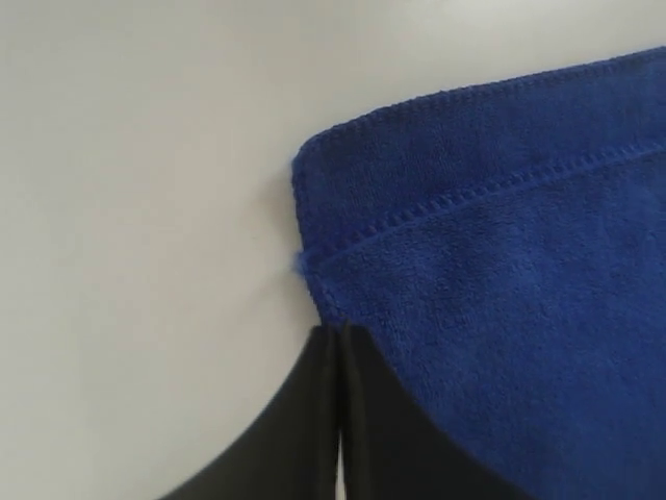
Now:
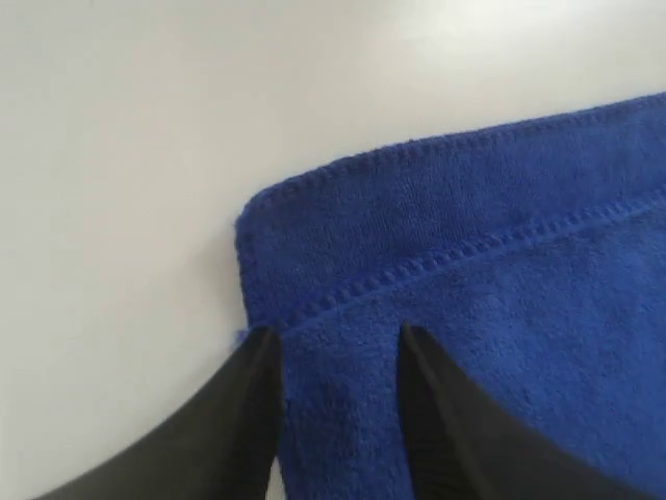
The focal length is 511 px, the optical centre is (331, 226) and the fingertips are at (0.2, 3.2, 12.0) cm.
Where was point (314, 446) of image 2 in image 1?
[362, 344]
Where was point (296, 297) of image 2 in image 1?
[342, 227]
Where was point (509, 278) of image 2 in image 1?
[529, 210]
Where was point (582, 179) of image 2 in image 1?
[597, 124]
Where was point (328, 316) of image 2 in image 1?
[370, 242]
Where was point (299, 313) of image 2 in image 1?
[345, 239]
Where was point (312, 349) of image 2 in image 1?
[357, 268]
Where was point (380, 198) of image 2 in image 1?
[413, 143]
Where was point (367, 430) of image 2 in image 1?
[405, 333]
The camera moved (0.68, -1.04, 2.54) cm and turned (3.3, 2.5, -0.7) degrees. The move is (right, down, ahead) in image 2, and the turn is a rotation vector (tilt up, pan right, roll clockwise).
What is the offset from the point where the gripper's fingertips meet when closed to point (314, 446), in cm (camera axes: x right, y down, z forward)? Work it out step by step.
Same point in image 1: (362, 344)
Lens distortion: small
Without the rotation = (362, 344) rotated by (-3.3, -2.5, 0.7) degrees = (338, 375)
Shift in y = 375 − 446 = -71 px
Pixels from centre = 375 − 226 = 149 px
Depth = (focal length × move down − pixels from centre × move ahead) / shift = (511 × (-1.04) − 149 × 2.54) / (-71) = (-531.44 − 378.46) / (-71) = -909.9 / (-71) = 12.8 cm
Right of the camera = (x − centre x) × depth / focal length = (314 − 331) × 12.8 / 511 = -0.4 cm
Down from the camera = (y − centre y) × depth / focal length = (446 − 226) × 12.8 / 511 = 5.5 cm
Offset = (right, down, depth) − fingertips = (-0.4, 5.5, 12.8) − (0.2, 3.2, 12.0) = (-0.6, 2.3, 0.8) cm
Would the fingertips close on that exact spot? no
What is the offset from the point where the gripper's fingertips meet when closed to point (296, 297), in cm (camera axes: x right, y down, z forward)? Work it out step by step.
Same point in image 1: (342, 227)
Lens distortion: small
Without the rotation = (342, 227) rotated by (-3.3, -2.5, 0.7) degrees = (320, 256)
Shift in y = 256 − 297 = -41 px
Pixels from centre = 256 − 226 = 30 px
Depth = (focal length × move down − pixels from centre × move ahead) / shift = (511 × (-1.04) − 30 × 2.54) / (-41) = (-531.44 − 76.2) / (-41) = -607.64 / (-41) = 14.8 cm
Right of the camera = (x − centre x) × depth / focal length = (296 − 331) × 14.8 / 511 = -1.0 cm
Down from the camera = (y − centre y) × depth / focal length = (297 − 226) × 14.8 / 511 = 2.1 cm
Offset = (right, down, depth) − fingertips = (-1.0, 2.1, 14.8) − (0.2, 3.2, 12.0) = (-1.2, -1.1, 2.8) cm
Would the fingertips close on that exact spot? no
